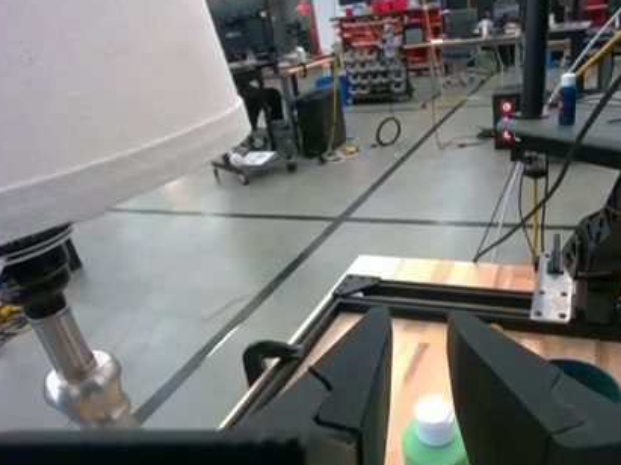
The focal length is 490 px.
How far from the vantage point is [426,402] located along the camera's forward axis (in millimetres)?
325

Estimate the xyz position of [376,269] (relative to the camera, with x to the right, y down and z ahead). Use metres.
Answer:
(0.118, 0.064, 0.844)

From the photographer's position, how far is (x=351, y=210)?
3453 mm

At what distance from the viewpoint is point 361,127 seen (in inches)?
211.59

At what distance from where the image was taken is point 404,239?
2.865m

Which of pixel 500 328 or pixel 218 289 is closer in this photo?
pixel 500 328

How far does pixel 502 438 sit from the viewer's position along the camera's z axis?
0.225 feet

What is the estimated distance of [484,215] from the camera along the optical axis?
2.965 metres

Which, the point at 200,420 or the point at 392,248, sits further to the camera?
the point at 392,248

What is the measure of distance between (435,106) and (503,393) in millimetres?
5833

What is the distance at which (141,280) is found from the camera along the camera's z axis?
3.061 meters

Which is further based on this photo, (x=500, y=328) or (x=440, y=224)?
(x=440, y=224)

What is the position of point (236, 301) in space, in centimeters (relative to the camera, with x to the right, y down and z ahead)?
(-37.6, 36.1, 262.2)

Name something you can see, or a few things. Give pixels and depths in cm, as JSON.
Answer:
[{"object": "green bottle", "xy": [434, 449], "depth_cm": 31.6}]

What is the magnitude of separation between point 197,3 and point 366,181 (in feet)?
12.421

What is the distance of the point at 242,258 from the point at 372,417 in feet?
9.964

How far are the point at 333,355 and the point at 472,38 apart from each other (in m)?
5.620

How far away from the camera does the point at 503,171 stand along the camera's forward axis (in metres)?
3.625
